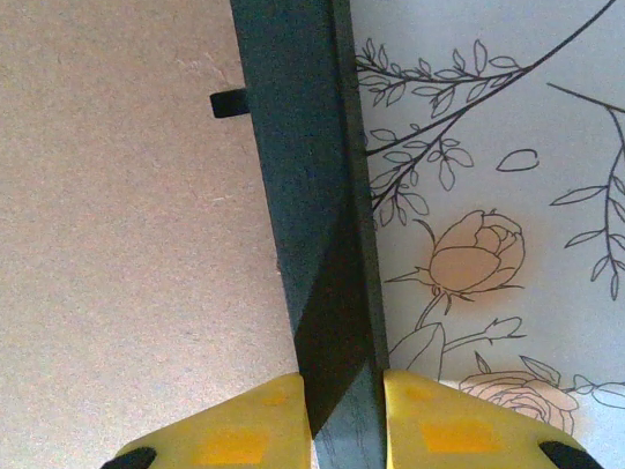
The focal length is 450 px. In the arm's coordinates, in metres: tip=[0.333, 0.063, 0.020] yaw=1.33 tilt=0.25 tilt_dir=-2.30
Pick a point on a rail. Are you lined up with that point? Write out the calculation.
Rail: pixel (302, 177)
Going straight down, the gripper lands at: (345, 394)
Error right in the picture ≈ -0.005 m
Error up in the picture ≈ 0.047 m
Picture right, in the arm's axes = (cos(yaw), sin(yaw)) = (cos(1.33), sin(1.33)) = (0.238, 0.971)
Picture up, in the arm's axes = (-sin(yaw), cos(yaw)) = (-0.971, 0.238)
Move = error right × picture right + error up × picture up = -0.005 × (0.238, 0.971) + 0.047 × (-0.971, 0.238) = (-0.047, 0.006) m
Goal = tip + move = (0.333, 0.063) + (-0.047, 0.006) = (0.286, 0.069) m
Length of the move = √((-0.047)² + 0.006²) = 0.047 m
Lined up (within 0.02 m)? 0.047 ≥ 0.02, so no
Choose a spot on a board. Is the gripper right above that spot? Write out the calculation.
Board: pixel (106, 235)
Going straight down, the gripper lands at: (345, 394)
Error right in the picture ≈ -0.058 m
Error up in the picture ≈ 0.029 m
Picture right, in the arm's axes = (cos(yaw), sin(yaw)) = (cos(1.33), sin(1.33)) = (0.238, 0.971)
Picture up, in the arm's axes = (-sin(yaw), cos(yaw)) = (-0.971, 0.238)
Move = error right × picture right + error up × picture up = -0.058 × (0.238, 0.971) + 0.029 × (-0.971, 0.238) = (-0.042, -0.049) m
Goal = tip + move = (0.333, 0.063) + (-0.042, -0.049) = (0.291, 0.014) m
Length of the move = √((-0.042)² + (-0.049)²) = 0.065 m
Lined up (within 0.02 m)? 0.065 ≥ 0.02, so no
